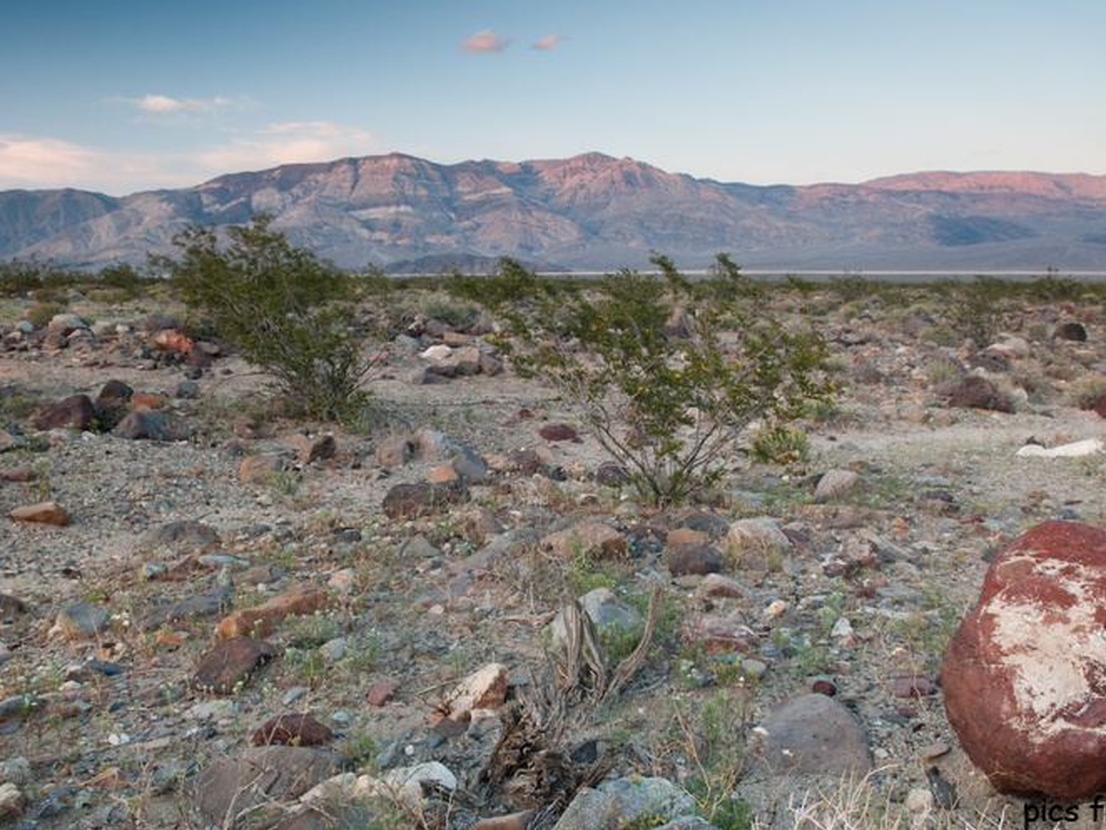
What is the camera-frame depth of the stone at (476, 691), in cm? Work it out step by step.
Edges: (445, 709), (509, 677)
True size across the line of sight ~ 32.9 cm
Size in pixels = sqrt((509 - 445)**2 + (709 - 677)**2) = 72 px
Focal length ~ 820 px
Depth = focal length * true size / size in pixels = 820 * 32.9 / 72 = 374.7 cm
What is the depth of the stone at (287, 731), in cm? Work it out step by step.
Edges: (253, 733), (333, 734)
True size across the line of sight ~ 33.2 cm
Size in pixels = sqrt((333 - 253)**2 + (734 - 733)**2) = 80 px
Depth = focal length * true size / size in pixels = 820 * 33.2 / 80 = 340.3 cm
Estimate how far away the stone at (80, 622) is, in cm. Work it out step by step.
Edges: (57, 619), (109, 619)
True size across the line of sight ~ 29.4 cm
Size in pixels = 109 - 57 = 52 px
Depth = focal length * true size / size in pixels = 820 * 29.4 / 52 = 463.6 cm
